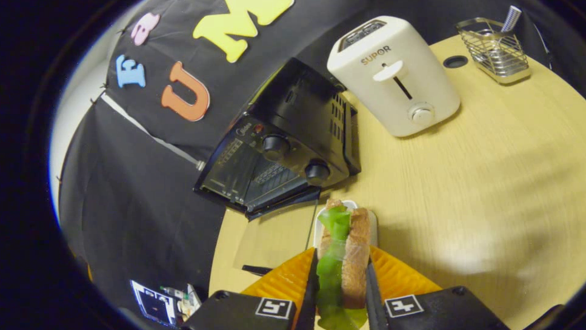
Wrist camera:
Prompt: How far is the spot at pixel <358, 70> from where the picture was taken?
[A] 9 centimetres [B] 17 centimetres [C] 30 centimetres [D] 55 centimetres
Response: [B]

Prompt: What depth does the camera see the spot at pixel <310, 105> at?
[A] 14 centimetres [B] 47 centimetres [C] 26 centimetres
Response: [C]

Prompt: depth from camera for the spot at pixel <334, 290>
[A] 9 centimetres [B] 5 centimetres
Response: [A]

Prompt: For the spot at pixel <465, 272> and the spot at pixel <240, 239>, which is farther from the camera?
[A] the spot at pixel <240, 239> [B] the spot at pixel <465, 272>
Response: [A]

Prompt: How far into the scene is the spot at pixel <461, 161>, counting from the camera?
[A] 15 centimetres [B] 7 centimetres
Response: [A]

Prompt: Guess how far the spot at pixel <179, 110> is from the lens.
[A] 82 centimetres [B] 44 centimetres [C] 152 centimetres
Response: [A]

